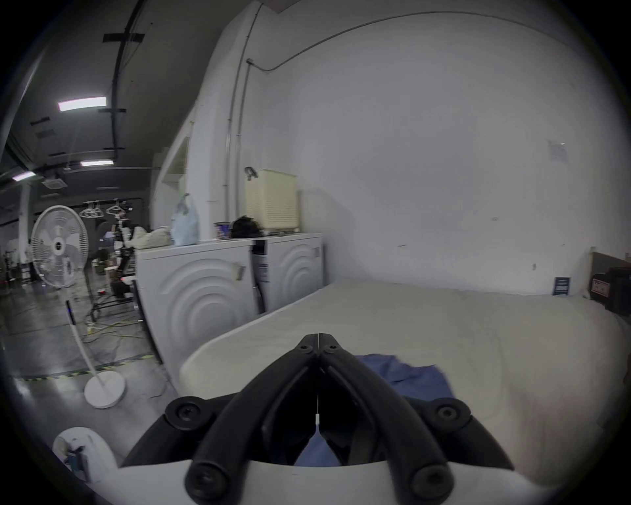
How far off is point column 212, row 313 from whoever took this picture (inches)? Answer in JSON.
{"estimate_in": 27.6}
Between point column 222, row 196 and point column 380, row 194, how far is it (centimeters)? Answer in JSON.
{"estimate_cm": 142.8}
